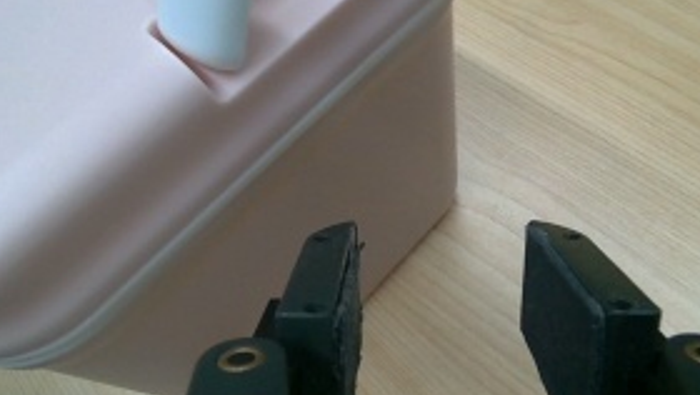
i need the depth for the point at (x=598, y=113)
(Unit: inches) 10.3
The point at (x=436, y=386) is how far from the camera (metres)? 0.216
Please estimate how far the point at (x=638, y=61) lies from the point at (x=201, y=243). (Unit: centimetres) 24.6
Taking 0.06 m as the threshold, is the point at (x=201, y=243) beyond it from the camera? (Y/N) Y.
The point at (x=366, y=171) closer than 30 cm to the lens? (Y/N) Y.
